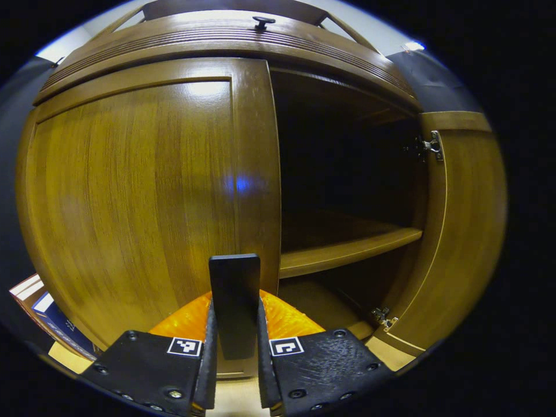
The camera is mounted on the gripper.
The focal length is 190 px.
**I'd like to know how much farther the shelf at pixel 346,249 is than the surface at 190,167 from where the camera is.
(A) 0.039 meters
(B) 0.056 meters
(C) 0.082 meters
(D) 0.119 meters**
C

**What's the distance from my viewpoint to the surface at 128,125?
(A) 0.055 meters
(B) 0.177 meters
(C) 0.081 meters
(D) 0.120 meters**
C

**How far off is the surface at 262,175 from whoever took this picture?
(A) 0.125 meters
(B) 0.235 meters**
A

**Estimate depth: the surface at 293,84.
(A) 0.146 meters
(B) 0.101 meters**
A

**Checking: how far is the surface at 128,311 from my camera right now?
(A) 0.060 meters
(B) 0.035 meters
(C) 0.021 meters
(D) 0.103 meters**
D

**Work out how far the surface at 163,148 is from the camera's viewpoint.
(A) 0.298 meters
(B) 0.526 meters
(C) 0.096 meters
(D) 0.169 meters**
C

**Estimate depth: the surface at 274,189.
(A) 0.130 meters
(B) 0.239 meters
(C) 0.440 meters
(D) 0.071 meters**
A

